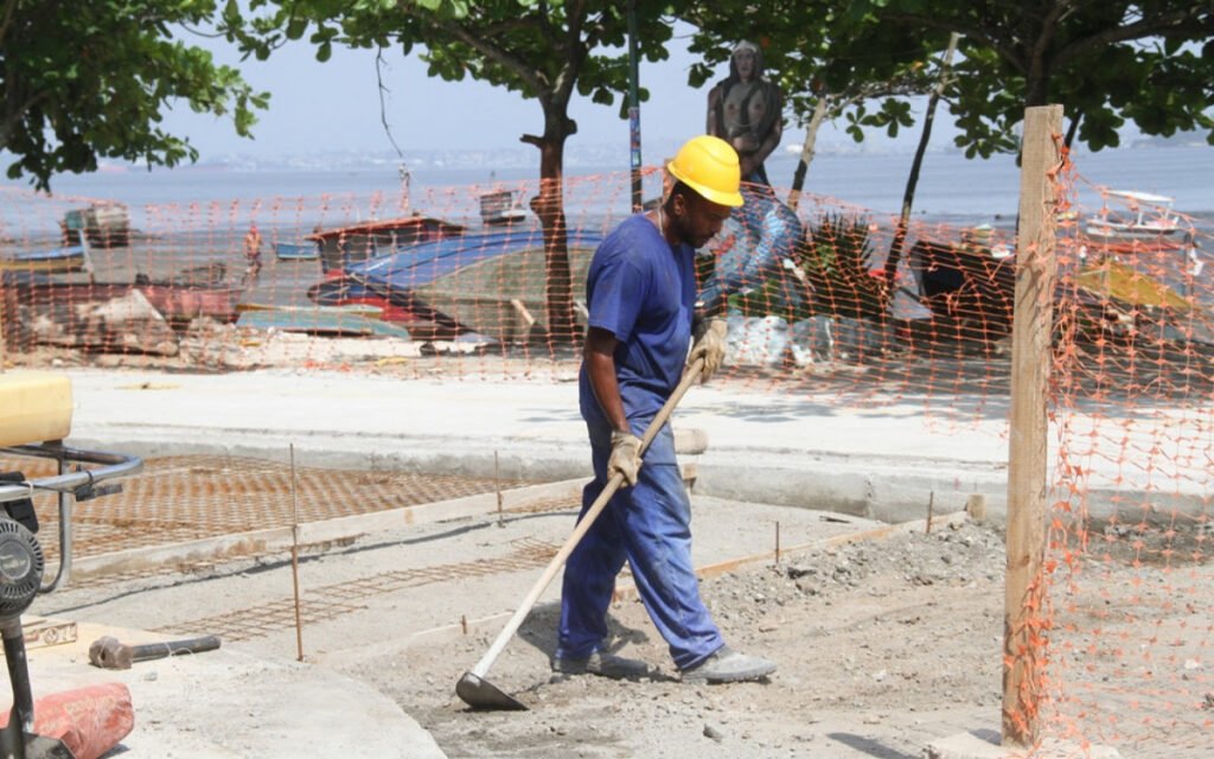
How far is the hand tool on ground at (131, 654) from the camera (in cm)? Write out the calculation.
Opposite edges: (88, 648), (220, 647)
Actual size ≈ 40.0 cm
Apparent size = √((220 − 88)² + (648 − 647)²) = 132 px
Focal length ≈ 3160 px
Distance = focal length × actual size / apparent size = 3160 × 40.0 / 132 = 957.6 cm
